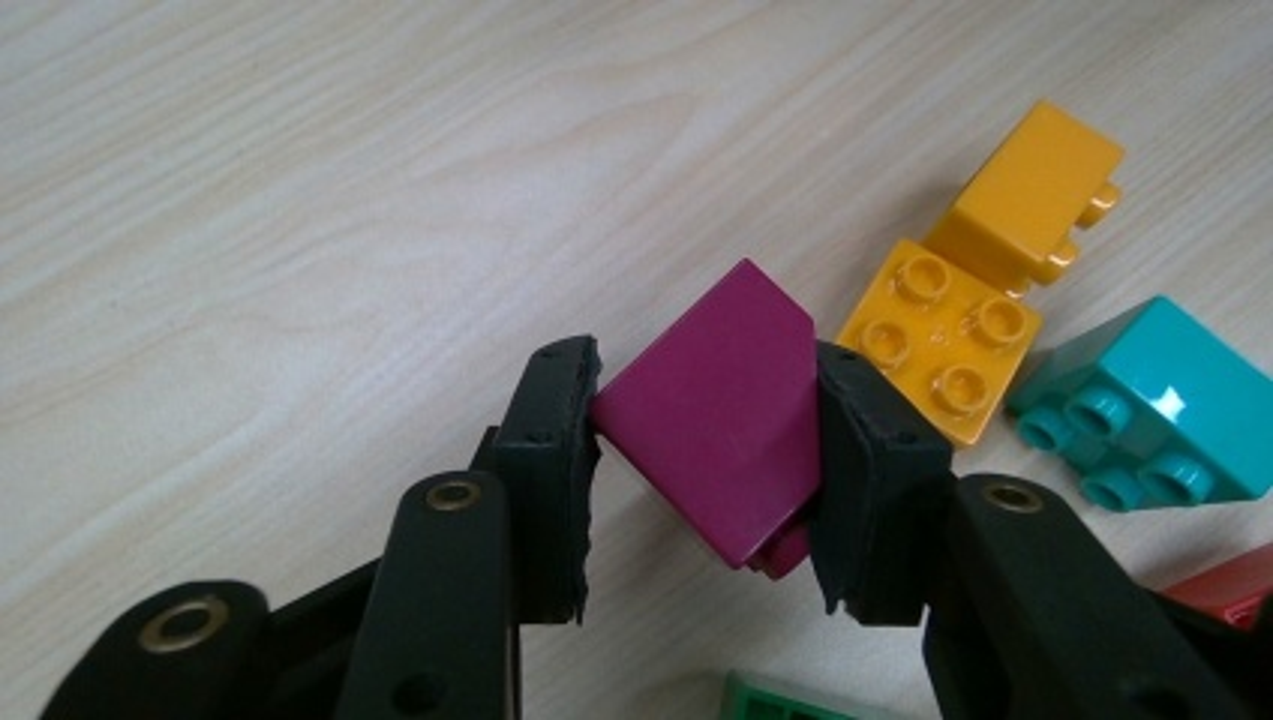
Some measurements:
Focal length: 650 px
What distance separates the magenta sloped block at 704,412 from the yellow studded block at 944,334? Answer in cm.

5.9 cm.

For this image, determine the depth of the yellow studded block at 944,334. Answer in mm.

125 mm.

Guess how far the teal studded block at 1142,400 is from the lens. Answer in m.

0.109 m.

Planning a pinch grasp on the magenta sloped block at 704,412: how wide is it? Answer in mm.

32 mm.

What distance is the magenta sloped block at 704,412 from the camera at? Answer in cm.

9.5 cm.

